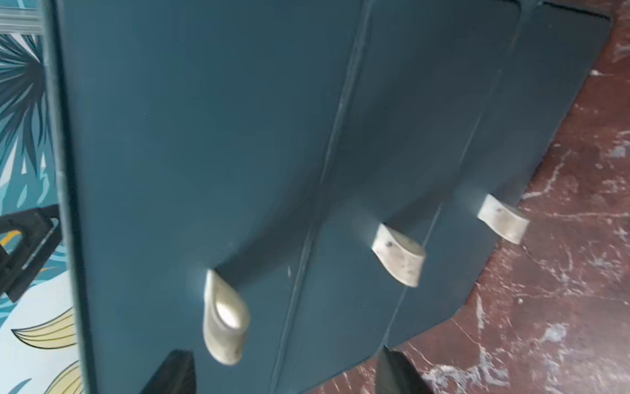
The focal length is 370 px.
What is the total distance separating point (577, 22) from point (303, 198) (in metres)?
0.14

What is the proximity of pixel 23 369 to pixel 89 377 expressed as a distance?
2.242ft

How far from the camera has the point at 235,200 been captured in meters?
0.11

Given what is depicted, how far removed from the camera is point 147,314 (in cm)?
10.9

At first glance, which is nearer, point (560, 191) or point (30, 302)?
point (560, 191)

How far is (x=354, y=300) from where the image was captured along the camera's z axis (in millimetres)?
178

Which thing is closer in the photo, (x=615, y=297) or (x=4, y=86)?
(x=615, y=297)

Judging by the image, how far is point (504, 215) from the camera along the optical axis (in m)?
0.19

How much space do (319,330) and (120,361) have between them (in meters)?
0.09

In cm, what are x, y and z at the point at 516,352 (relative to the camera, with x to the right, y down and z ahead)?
(12.2, 8.7, 25.1)

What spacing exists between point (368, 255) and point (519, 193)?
11.2cm

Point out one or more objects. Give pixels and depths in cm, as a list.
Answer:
- white top handle (225,323): 11.0 cm

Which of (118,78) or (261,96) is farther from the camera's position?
(261,96)

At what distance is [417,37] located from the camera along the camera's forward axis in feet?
0.38

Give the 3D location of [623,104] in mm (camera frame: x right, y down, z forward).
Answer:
(143, -42, 185)

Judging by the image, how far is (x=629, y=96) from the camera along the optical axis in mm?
182

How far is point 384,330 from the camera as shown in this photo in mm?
217

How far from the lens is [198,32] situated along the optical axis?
0.253 feet
